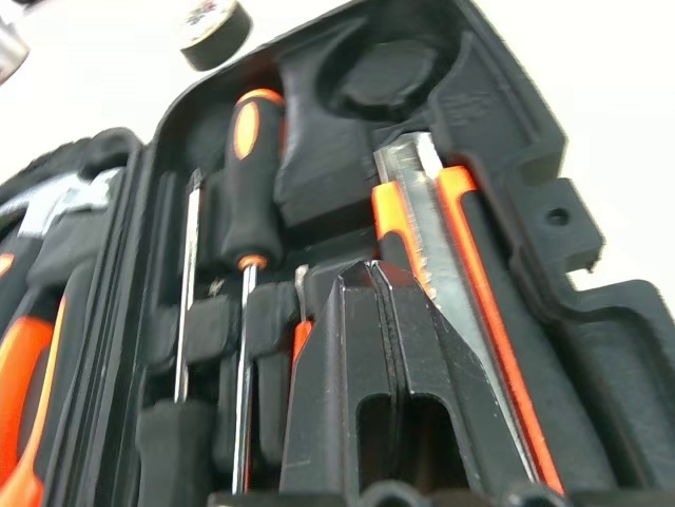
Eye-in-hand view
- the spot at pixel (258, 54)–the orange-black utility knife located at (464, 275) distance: 126 mm
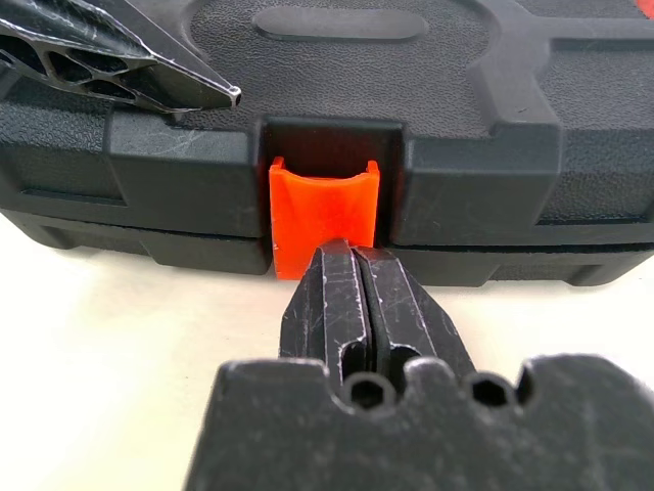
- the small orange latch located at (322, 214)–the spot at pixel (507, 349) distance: 76 mm
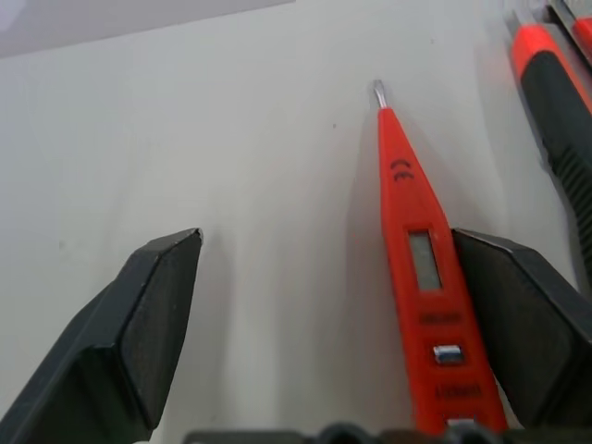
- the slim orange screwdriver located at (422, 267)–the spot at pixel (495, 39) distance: 109 mm
